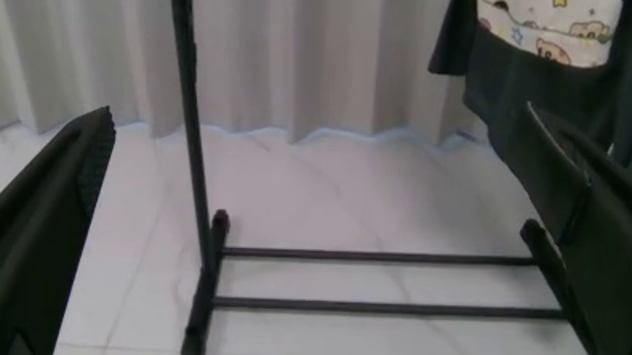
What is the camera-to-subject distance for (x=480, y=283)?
3.691 feet

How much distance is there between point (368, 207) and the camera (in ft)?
4.324

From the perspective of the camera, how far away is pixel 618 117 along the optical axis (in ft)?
2.405

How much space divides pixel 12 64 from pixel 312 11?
88.8 cm

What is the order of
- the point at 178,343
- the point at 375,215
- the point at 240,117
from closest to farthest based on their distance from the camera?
the point at 178,343, the point at 375,215, the point at 240,117

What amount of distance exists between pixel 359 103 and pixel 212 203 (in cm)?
54.7

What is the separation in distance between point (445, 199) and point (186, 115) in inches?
30.23

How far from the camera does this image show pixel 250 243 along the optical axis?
1186 mm

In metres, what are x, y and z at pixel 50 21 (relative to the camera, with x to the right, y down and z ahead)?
(-0.763, -0.447, 1.399)

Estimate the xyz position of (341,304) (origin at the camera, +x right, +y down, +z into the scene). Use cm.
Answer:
(4.7, 24.7, 104.7)

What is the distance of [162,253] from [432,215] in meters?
0.648

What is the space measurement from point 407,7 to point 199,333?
985mm

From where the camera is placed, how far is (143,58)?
1427 mm

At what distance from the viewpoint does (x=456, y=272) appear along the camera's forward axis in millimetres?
1145

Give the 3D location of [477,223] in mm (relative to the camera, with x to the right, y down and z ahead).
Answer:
(381, 106, 1286)

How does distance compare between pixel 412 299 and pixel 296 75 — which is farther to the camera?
pixel 296 75

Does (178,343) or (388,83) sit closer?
(178,343)

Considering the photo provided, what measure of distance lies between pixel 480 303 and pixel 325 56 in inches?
31.14

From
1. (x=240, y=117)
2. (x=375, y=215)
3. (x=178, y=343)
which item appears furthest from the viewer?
(x=240, y=117)

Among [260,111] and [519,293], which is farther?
[260,111]

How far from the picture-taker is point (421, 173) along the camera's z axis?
144.3cm

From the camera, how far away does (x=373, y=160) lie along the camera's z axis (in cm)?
148.4

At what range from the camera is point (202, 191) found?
3.032ft
